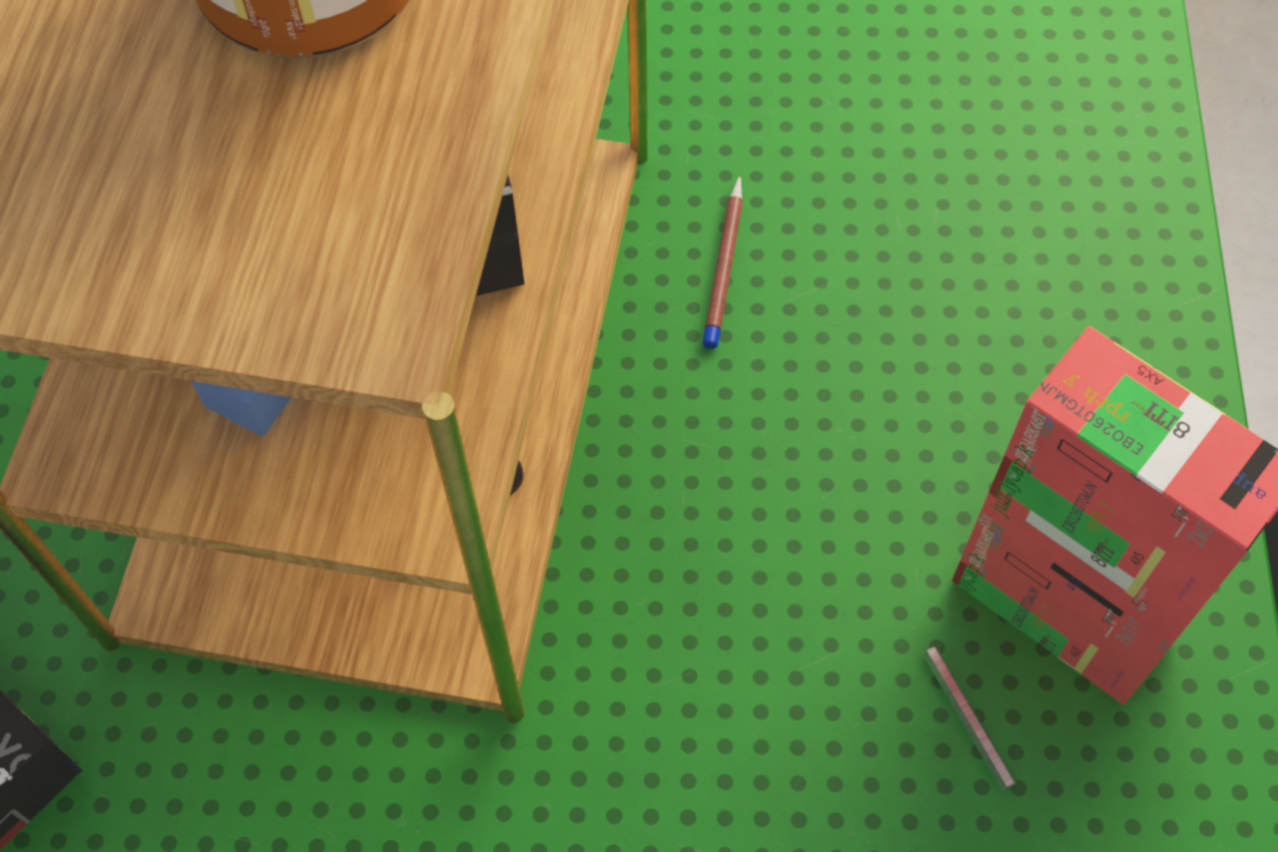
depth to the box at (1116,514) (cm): 63.4
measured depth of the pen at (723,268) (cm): 84.3
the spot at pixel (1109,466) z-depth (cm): 61.3
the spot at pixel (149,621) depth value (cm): 76.1
